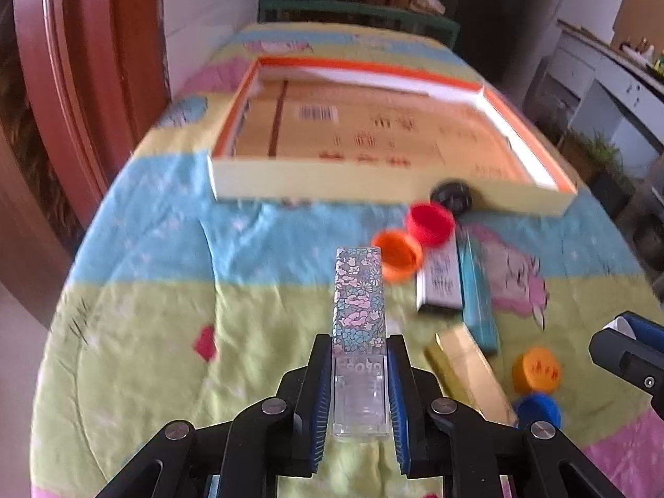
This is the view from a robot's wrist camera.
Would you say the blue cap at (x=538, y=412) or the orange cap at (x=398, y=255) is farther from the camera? the orange cap
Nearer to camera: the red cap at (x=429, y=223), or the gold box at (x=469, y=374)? the gold box
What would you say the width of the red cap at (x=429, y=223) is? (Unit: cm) 3.1 centimetres
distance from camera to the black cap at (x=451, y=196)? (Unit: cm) 21.2 centimetres
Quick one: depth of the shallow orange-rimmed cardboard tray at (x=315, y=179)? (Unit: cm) 20.1 centimetres
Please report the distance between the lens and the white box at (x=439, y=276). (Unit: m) 0.182 metres
